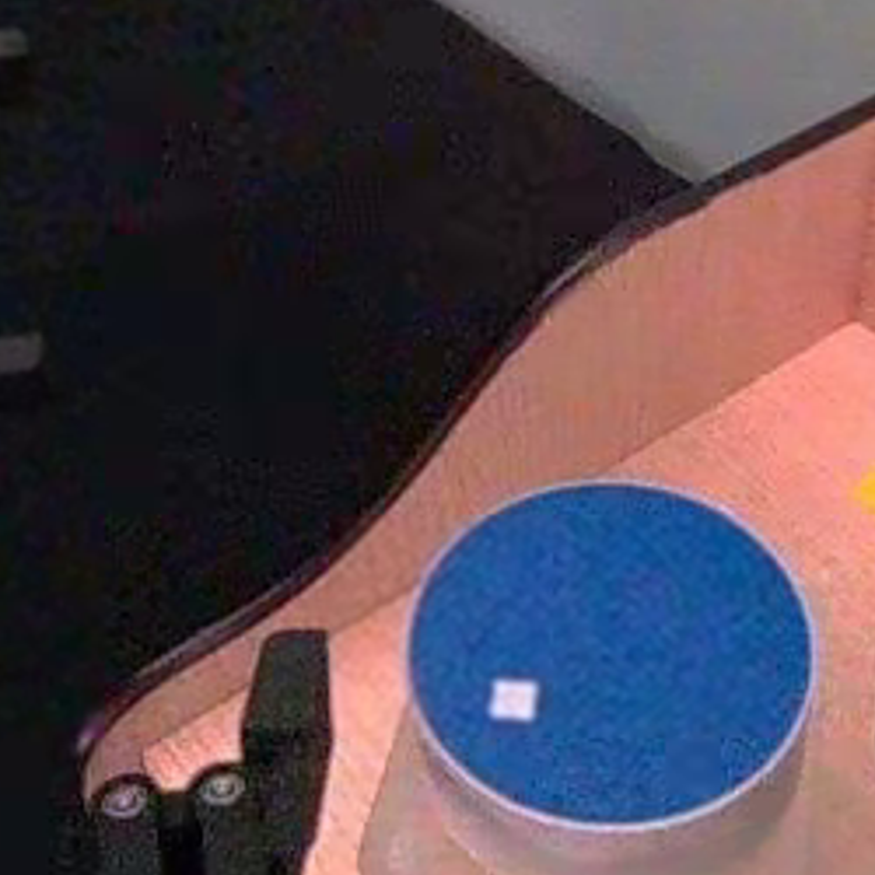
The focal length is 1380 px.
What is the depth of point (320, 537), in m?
0.371
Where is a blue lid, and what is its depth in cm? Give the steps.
Location: (603, 631)
Endpoints: (407, 654), (810, 654)
Span in pixels = 810 - 407 = 403 px
True span ≈ 4.9 cm
Distance from the camera = focal length * true span / span in pixels = 1380 * 4.9 / 403 = 16.8 cm
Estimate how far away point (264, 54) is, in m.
0.568
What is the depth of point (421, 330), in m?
0.434
